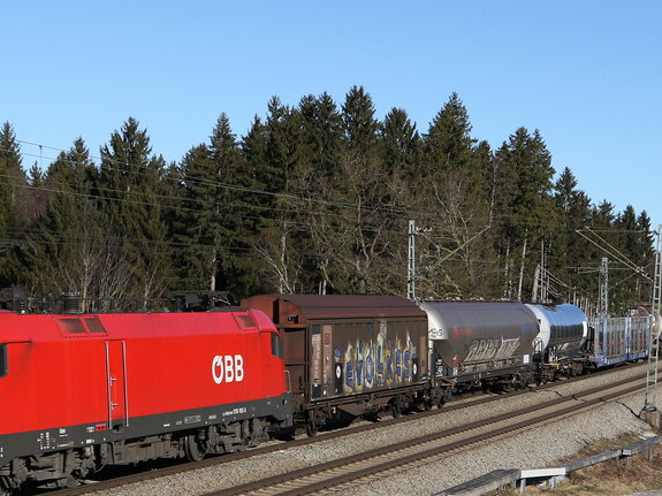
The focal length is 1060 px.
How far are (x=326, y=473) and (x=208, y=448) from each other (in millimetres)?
2878

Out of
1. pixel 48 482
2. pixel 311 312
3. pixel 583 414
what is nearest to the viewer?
pixel 48 482

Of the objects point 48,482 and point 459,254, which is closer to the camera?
point 48,482

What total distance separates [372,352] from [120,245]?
37.8m

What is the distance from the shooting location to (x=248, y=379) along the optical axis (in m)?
25.5

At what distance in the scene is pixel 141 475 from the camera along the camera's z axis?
21.8 m

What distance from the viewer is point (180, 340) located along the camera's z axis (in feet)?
74.0

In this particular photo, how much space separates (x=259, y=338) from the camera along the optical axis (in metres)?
26.1

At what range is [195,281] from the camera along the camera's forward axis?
70440 millimetres

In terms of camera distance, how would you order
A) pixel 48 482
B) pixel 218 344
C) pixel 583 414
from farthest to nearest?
pixel 583 414 → pixel 218 344 → pixel 48 482

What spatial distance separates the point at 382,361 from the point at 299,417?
4.69 metres

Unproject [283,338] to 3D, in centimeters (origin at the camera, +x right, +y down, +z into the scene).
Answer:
(-128, 246, 2864)

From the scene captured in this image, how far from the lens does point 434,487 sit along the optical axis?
2327 centimetres

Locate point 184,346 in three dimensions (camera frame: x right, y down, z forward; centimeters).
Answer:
(-314, 213, 2267)

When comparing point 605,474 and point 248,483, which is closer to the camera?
point 248,483

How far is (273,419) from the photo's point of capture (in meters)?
27.3

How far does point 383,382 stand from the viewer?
111ft

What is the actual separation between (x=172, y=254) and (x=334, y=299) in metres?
41.4

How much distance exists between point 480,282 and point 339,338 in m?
41.1

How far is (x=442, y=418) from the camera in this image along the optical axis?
3528 cm

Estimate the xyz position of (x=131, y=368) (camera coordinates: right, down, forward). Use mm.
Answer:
(-3950, 2399, 20877)

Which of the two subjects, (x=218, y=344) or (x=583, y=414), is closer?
(x=218, y=344)

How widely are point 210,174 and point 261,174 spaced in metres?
4.08
